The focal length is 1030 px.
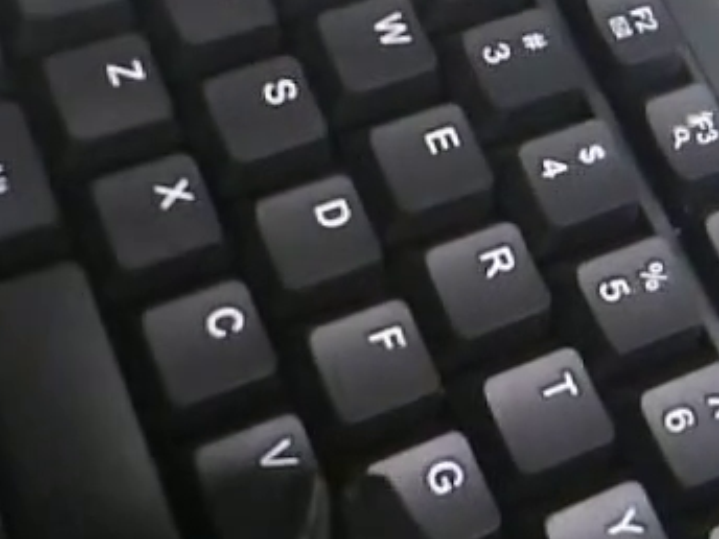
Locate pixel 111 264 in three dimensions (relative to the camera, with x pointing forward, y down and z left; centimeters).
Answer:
(13.2, -0.1, 3.2)

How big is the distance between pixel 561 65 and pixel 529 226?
0.026 m

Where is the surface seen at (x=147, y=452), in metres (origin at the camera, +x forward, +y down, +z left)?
(0.125, 0.023, 0.026)

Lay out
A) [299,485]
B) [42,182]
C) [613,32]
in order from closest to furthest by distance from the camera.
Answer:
[299,485] < [42,182] < [613,32]

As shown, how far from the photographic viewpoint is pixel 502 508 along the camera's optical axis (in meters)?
0.131

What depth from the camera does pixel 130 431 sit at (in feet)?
0.411

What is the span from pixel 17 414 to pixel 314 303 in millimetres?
40

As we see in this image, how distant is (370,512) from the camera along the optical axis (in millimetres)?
102

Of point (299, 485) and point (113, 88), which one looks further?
point (113, 88)

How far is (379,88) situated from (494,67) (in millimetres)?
17

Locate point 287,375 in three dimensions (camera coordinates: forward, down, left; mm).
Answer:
(132, 14, 9)

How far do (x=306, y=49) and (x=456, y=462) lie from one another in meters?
0.062

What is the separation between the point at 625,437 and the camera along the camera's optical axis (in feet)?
0.450

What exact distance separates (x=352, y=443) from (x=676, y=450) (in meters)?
0.043

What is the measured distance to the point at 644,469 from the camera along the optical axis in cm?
13.6

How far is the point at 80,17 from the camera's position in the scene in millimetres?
143

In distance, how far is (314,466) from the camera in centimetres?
12.8

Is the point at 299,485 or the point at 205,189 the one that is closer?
the point at 299,485

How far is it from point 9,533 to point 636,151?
0.330 feet

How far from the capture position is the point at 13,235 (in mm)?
131

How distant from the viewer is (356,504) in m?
0.105

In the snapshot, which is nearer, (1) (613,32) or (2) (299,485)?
(2) (299,485)

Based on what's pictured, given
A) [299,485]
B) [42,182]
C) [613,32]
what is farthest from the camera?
[613,32]
